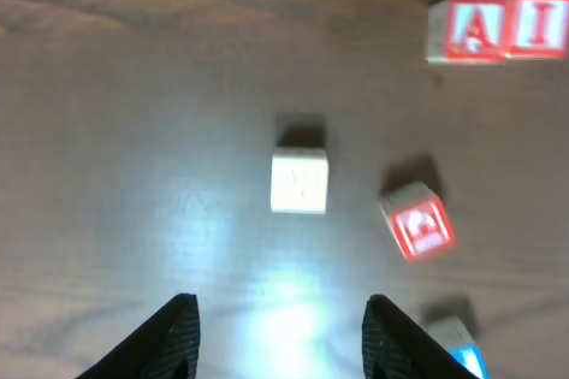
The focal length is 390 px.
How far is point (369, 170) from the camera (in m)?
0.243
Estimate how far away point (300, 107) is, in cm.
23.5
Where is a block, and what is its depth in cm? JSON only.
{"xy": [300, 164], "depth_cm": 21.2}
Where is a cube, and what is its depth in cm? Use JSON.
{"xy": [543, 12], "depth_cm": 18.8}
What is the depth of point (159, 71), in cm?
23.2
